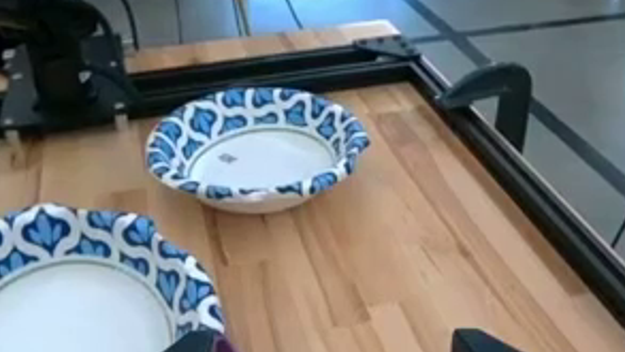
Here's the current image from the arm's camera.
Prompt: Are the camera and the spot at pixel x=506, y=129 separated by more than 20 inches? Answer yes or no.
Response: yes

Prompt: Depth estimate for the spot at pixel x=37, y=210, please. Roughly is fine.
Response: 0.43 metres

